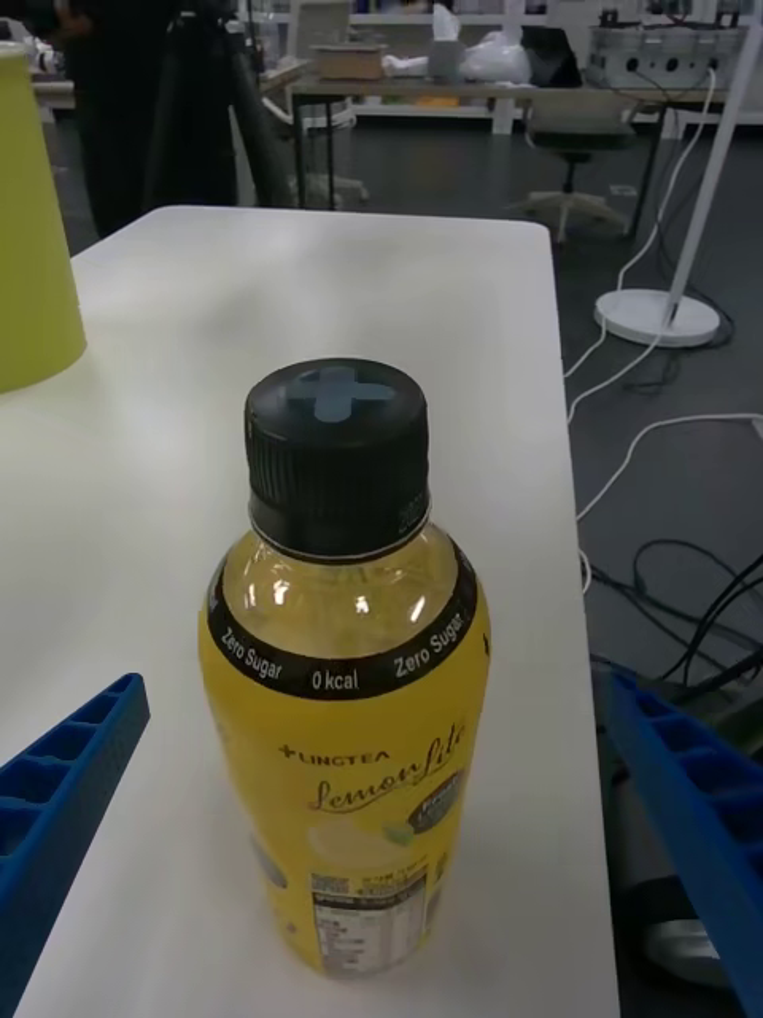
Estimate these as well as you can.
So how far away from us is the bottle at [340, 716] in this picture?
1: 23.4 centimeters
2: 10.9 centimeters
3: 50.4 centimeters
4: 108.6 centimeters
2
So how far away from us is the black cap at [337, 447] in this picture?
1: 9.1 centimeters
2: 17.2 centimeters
1
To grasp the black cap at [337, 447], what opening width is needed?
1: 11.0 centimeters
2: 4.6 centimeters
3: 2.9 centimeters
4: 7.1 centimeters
3
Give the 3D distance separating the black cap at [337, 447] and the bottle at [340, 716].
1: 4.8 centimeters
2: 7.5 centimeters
1
